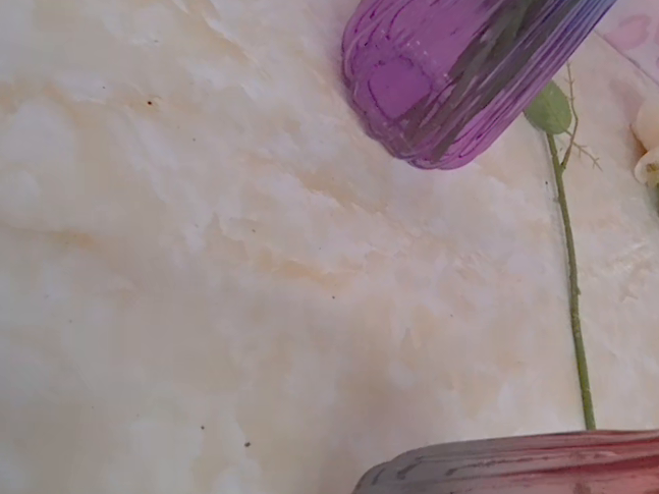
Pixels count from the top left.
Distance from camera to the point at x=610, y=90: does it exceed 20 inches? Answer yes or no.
Yes.

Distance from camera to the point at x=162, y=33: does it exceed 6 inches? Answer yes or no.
Yes.

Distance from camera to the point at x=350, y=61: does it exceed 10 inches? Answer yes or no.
Yes.

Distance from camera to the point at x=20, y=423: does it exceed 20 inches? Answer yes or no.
No.

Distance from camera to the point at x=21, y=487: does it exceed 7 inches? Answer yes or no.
Yes.

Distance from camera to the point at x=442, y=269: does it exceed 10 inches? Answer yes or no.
Yes.

